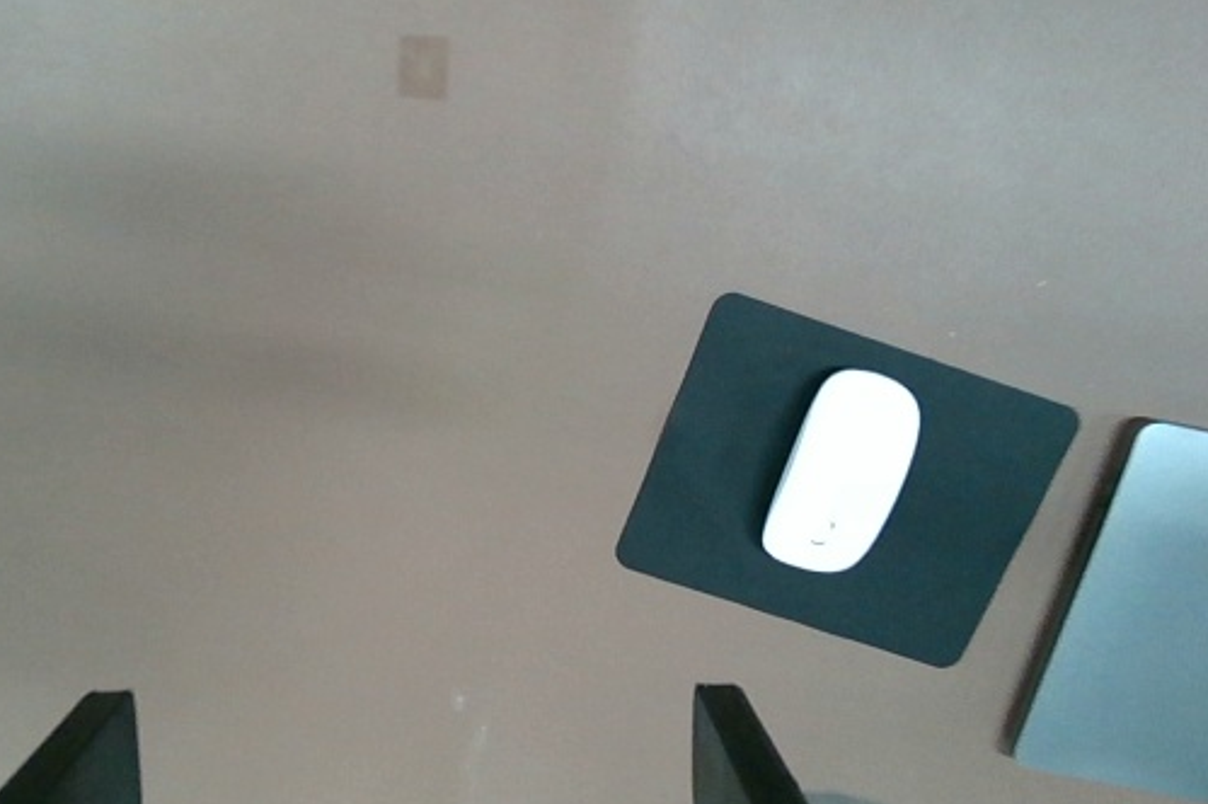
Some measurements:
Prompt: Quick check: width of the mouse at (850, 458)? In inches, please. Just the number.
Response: 2.3

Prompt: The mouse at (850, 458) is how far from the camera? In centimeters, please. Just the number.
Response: 47.2

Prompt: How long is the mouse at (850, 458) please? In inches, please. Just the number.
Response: 4.3

